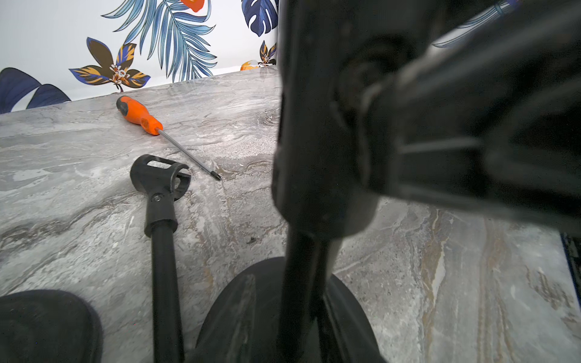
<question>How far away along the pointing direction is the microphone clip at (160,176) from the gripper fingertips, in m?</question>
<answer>Estimated 0.116 m.</answer>
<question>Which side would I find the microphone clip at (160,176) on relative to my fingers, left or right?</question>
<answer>Confirmed: left.</answer>
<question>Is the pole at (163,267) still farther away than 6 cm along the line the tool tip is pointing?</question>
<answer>no</answer>
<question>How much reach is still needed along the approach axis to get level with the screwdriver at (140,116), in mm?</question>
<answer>251 mm.</answer>
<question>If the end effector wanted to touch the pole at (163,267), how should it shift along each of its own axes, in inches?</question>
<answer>The gripper should go 3.5 in left, 1.5 in down and 1.6 in forward.</answer>
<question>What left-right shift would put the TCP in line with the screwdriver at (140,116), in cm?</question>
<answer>Roughly 22.3 cm left.</answer>
